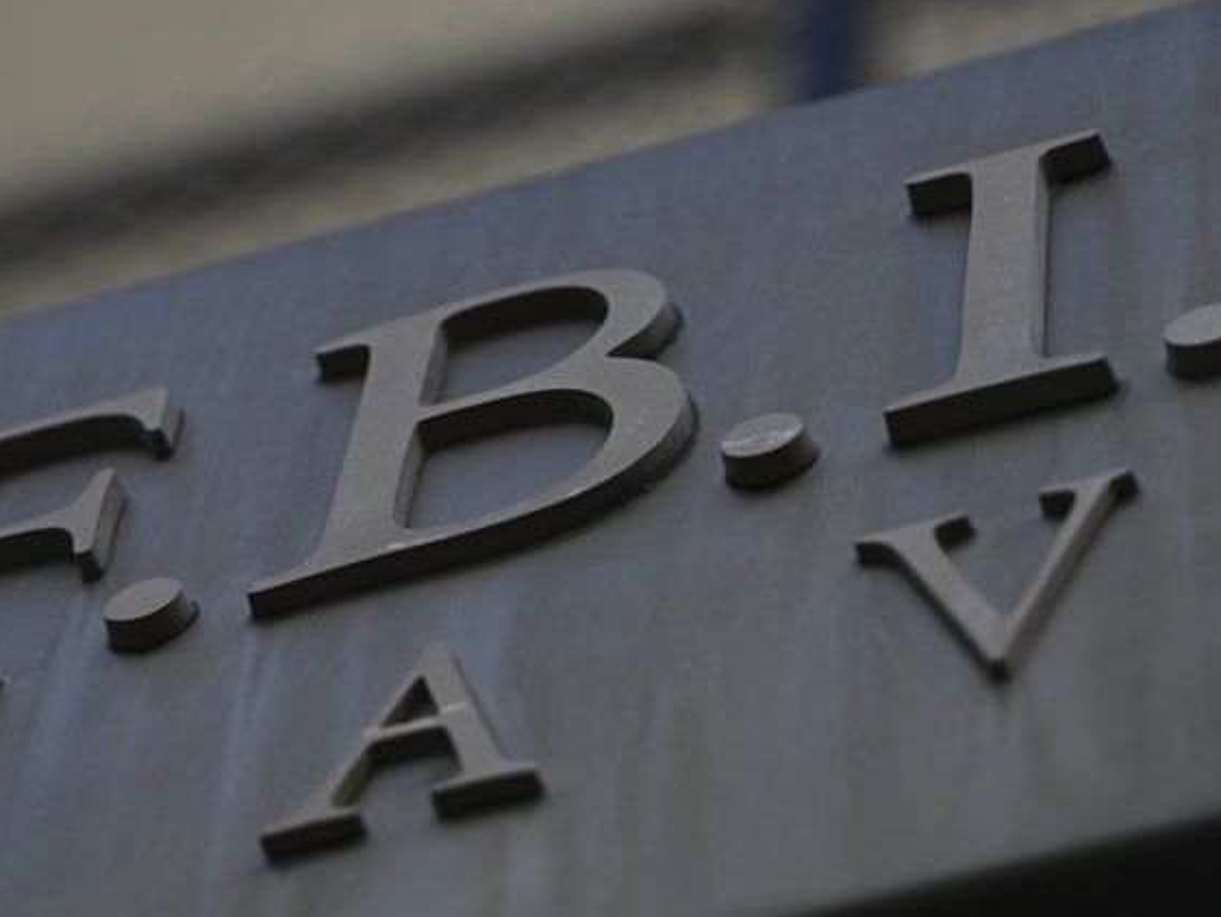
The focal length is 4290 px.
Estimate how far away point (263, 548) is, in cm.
202.0
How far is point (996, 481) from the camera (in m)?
1.861
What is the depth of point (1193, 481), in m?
1.804
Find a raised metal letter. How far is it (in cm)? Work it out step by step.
Pixel: (498, 409)
Edges: (246, 596), (672, 322)
Span in the image = sqrt((672 - 246)**2 + (596 - 322)**2) = 507 px
Actual span ~ 24.0 cm
Distance from the camera = focal length * actual span / span in the image = 4290 * 24.0 / 507 = 203.1 cm
